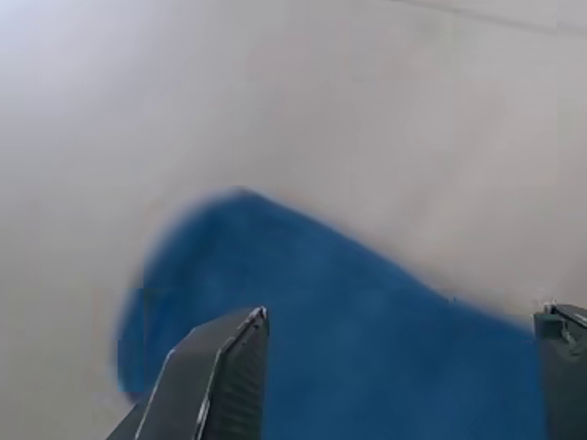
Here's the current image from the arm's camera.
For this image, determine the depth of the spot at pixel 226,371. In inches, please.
roughly 3.0 in
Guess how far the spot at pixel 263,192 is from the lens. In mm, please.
roughly 249 mm
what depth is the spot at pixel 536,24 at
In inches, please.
roughly 9.5 in
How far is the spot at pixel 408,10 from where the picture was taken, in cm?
roughly 27.6 cm
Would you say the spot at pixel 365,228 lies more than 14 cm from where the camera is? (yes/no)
yes
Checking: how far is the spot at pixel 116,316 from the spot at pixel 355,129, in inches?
roughly 4.6 in
